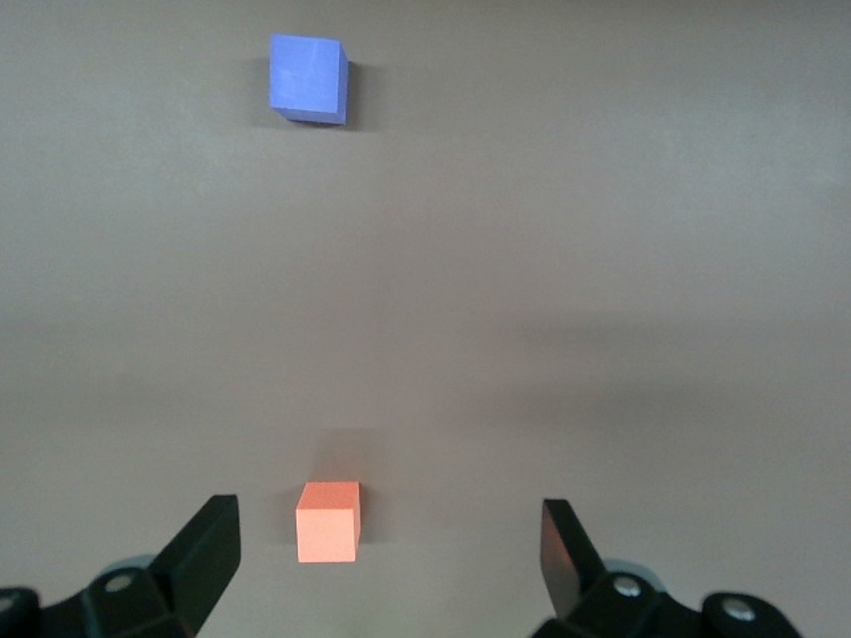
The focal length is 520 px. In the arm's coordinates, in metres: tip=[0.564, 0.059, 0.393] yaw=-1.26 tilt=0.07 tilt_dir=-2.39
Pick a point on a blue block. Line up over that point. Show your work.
Blue block: pixel (309, 67)
Going straight down, the gripper lands at: (403, 310)
Error right in the picture ≈ -0.078 m
Error up in the picture ≈ 0.226 m
Picture right, in the arm's axes = (cos(yaw), sin(yaw)) = (cos(-1.26), sin(-1.26)) = (0.306, -0.952)
Picture up, in the arm's axes = (-sin(yaw), cos(yaw)) = (0.952, 0.306)
Move = error right × picture right + error up × picture up = -0.078 × (0.306, -0.952) + 0.226 × (0.952, 0.306) = (0.191, 0.143) m
Target = tip + move = (0.564, 0.059) + (0.191, 0.143) = (0.755, 0.202) m
Distance to move = √(0.191² + 0.143²) = 0.239 m
Lined up before moving (within 0.02 m)? 0.239 ≥ 0.02, so no
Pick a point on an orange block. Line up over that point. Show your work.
Orange block: pixel (329, 505)
Going straight down, the gripper lands at: (403, 310)
Error right in the picture ≈ -0.082 m
Error up in the picture ≈ -0.203 m
Picture right, in the arm's axes = (cos(yaw), sin(yaw)) = (cos(-1.26), sin(-1.26)) = (0.306, -0.952)
Picture up, in the arm's axes = (-sin(yaw), cos(yaw)) = (0.952, 0.306)
Move = error right × picture right + error up × picture up = -0.082 × (0.306, -0.952) + (-0.203) × (0.952, 0.306) = (-0.218, 0.016) m
Target = tip + move = (0.564, 0.059) + (-0.218, 0.016) = (0.346, 0.075) m
Distance to move = √((-0.218)² + 0.016²) = 0.219 m
Lined up before moving (within 0.02 m)? 0.219 ≥ 0.02, so no
